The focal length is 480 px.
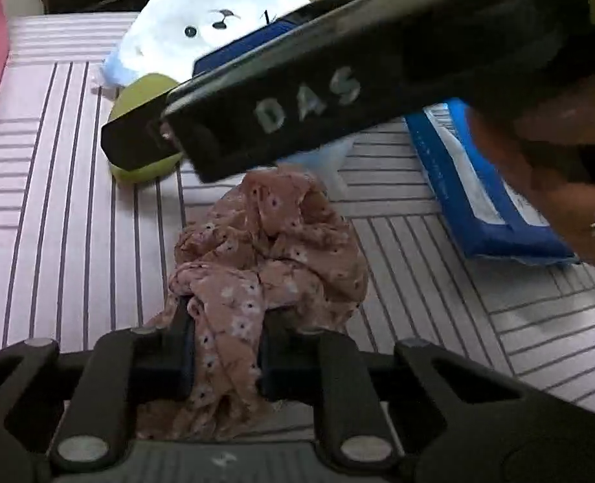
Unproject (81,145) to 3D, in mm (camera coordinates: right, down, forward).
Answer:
(-106, -47, 220)

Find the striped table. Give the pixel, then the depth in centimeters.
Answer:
[60, 250], 18.1 centimeters

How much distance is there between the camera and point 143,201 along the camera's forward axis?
20.7cm

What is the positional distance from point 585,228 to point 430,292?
3.52 inches

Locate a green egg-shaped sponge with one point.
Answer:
[137,94]

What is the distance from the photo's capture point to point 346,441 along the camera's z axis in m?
0.066

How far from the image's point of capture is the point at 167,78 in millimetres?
209

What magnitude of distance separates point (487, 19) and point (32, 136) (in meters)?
0.221

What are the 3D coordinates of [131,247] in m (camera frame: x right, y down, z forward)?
(-0.068, 0.003, 0.190)

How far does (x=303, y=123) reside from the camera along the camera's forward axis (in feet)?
0.310

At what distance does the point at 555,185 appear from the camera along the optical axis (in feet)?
0.434

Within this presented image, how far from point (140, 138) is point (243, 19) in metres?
0.124

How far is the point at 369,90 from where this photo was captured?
0.287 feet

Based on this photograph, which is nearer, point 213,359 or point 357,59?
point 357,59

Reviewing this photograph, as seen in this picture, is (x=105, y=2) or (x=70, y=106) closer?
(x=70, y=106)

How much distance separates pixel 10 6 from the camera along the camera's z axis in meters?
0.826

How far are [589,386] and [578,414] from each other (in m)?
0.159

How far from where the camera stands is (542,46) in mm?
78

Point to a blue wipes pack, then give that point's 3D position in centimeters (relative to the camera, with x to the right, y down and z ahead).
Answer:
(474, 191), at (9.1, -2.3, 23.5)

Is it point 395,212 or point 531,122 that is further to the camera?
point 395,212
